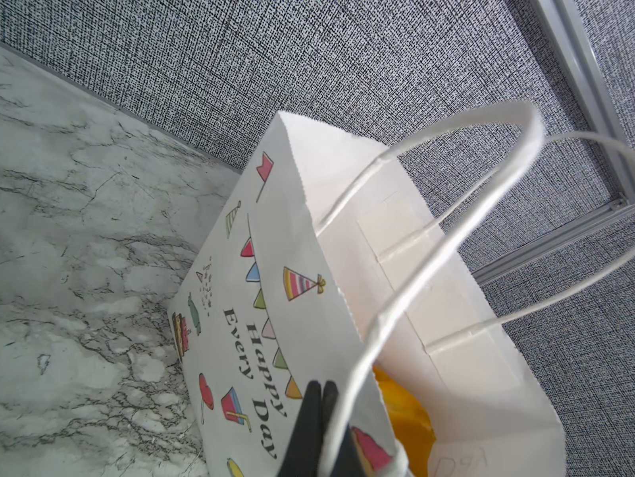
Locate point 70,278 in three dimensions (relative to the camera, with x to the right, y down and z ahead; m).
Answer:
(-0.247, 0.037, 0.261)

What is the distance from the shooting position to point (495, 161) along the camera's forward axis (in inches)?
22.64

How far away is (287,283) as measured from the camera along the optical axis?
0.400 ft

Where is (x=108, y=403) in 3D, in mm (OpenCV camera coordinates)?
(-188, 138, 233)

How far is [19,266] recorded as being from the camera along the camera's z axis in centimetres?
24.2

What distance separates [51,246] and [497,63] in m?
0.65

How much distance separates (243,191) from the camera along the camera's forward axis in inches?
6.39

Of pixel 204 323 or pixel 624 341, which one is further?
pixel 624 341

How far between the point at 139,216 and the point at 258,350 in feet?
0.94

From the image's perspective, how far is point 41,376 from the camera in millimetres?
216

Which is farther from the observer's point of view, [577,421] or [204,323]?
[577,421]

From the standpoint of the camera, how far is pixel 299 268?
4.57 inches

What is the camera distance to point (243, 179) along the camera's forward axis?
16.6 centimetres

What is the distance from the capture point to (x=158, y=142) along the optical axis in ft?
1.37

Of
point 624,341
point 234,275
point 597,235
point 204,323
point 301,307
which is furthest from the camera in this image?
point 597,235

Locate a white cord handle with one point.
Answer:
[528, 137]

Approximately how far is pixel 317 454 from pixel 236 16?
1.537 feet

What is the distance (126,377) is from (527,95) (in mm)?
701
